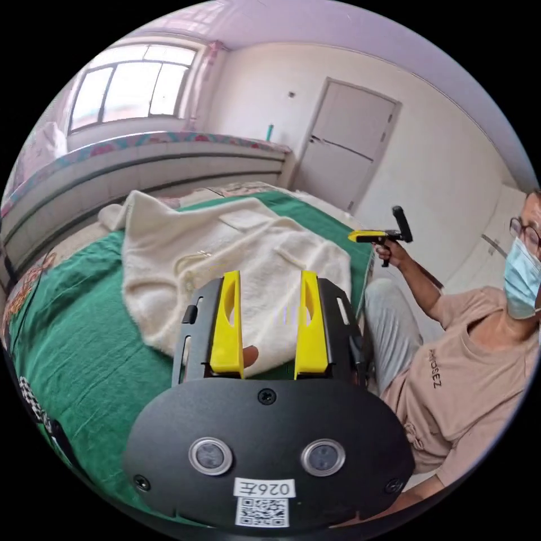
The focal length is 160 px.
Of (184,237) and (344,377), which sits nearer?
(344,377)

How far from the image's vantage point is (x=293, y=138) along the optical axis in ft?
6.527

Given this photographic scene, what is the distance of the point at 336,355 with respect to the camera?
0.066 meters

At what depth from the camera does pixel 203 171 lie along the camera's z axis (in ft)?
4.194

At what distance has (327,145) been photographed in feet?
6.035

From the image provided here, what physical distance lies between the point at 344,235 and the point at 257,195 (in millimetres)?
601

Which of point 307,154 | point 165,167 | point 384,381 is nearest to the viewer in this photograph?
point 384,381

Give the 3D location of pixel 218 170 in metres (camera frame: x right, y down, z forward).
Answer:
(-0.579, -1.121, 1.424)

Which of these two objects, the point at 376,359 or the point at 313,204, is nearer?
the point at 376,359

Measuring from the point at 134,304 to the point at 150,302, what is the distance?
4.2 centimetres

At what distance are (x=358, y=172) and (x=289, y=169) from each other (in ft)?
3.694

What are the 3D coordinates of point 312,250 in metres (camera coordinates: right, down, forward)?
(0.156, -0.096, 0.599)

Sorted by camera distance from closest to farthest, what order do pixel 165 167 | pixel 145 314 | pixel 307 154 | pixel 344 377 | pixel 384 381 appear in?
pixel 344 377, pixel 145 314, pixel 384 381, pixel 165 167, pixel 307 154

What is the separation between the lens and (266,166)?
2027 millimetres

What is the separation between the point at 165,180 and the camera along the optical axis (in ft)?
3.312

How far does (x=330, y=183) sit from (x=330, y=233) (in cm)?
190.7

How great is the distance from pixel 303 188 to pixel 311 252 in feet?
7.682

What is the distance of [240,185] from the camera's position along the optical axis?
1.067 meters

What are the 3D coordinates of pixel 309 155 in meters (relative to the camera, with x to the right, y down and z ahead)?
(0.593, -1.898, 2.064)

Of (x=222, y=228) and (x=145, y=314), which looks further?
(x=222, y=228)

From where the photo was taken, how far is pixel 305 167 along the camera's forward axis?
2.208 m

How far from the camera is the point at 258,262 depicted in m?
0.492

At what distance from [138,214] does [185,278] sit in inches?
11.50
